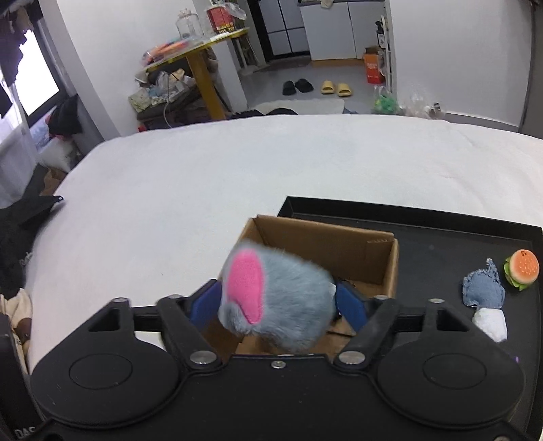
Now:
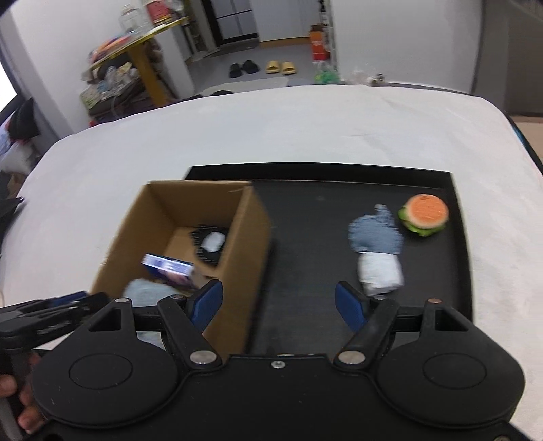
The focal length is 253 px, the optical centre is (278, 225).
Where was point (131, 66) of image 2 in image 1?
[185, 73]
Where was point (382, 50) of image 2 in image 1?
[440, 79]
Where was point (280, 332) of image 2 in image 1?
hidden
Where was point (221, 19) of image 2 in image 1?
[272, 34]
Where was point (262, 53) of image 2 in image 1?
[314, 72]
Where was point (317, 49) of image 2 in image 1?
[372, 72]
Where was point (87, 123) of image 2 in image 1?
[135, 127]
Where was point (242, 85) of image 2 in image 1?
[298, 104]
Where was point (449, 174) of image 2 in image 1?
[540, 229]
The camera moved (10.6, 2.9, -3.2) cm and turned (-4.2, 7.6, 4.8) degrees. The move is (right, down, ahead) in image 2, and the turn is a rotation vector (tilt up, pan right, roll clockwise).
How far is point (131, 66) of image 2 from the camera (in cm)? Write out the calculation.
Match in image 1: (185, 73)
Lens distortion: too large to triangulate
Estimated depth ≈ 120.2 cm
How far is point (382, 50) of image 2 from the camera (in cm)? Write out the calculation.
Match in image 1: (440, 79)
Lens distortion: too large to triangulate
Estimated depth ≈ 112.7 cm
